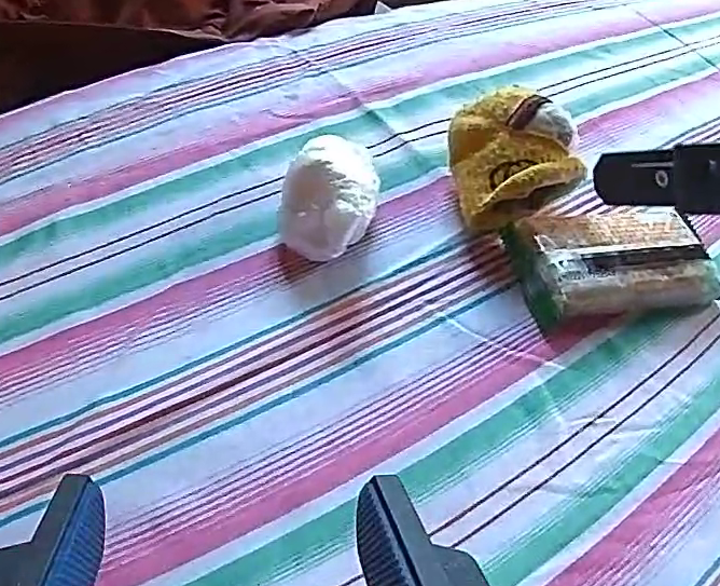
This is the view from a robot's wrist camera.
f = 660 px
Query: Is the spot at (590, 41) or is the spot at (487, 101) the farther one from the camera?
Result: The spot at (590, 41).
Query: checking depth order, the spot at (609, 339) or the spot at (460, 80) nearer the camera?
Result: The spot at (609, 339).
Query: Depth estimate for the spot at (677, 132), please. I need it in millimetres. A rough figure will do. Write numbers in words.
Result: Three hundred ninety-nine millimetres.
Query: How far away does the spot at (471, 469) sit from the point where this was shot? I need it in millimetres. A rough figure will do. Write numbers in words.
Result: Two hundred thirty millimetres.
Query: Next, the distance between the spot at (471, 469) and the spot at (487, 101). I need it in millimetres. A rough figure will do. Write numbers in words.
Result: One hundred seventy-six millimetres.
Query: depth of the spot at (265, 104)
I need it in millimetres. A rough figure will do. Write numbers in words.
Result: Three hundred sixty-two millimetres.
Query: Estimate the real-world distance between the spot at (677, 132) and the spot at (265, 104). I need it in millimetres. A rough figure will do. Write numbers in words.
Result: Two hundred sixty-eight millimetres.
